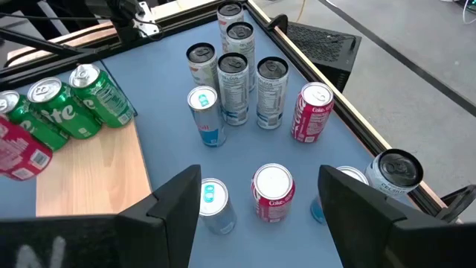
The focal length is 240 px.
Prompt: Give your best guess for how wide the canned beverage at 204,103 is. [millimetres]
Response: 45mm

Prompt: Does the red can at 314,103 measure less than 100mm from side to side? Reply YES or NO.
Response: YES

